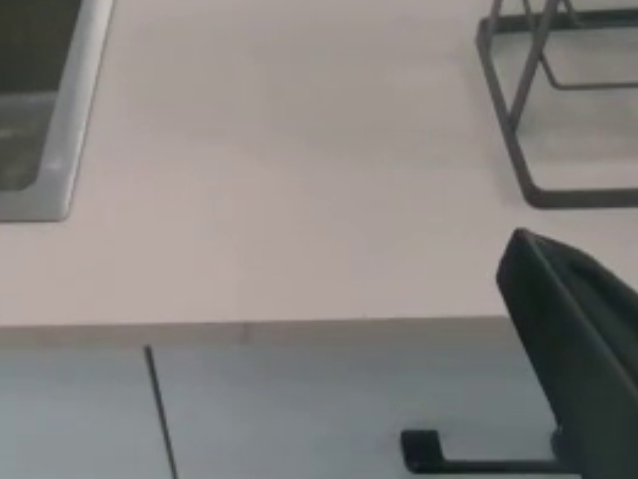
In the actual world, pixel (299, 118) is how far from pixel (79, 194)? 114 millimetres
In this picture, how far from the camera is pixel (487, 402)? 408 millimetres
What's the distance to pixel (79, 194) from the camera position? 353 millimetres
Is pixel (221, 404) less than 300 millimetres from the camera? No
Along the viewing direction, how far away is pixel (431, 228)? 349 millimetres
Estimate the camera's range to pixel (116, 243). 332 millimetres
